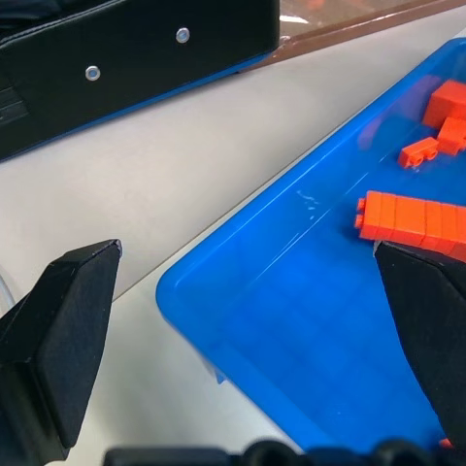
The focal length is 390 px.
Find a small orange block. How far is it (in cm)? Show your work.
Pixel: (421, 150)
Opposite edges: (398, 162), (437, 145)
Size in pixels = √((437 - 398)² + (162 - 145)²) = 43 px
Actual size ≈ 3.1 cm
Depth = focal length · actual size / size in pixels = 390 · 3.1 / 43 = 28.1 cm
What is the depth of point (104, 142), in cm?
34.7
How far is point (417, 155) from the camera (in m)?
0.284
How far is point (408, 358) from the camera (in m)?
0.087
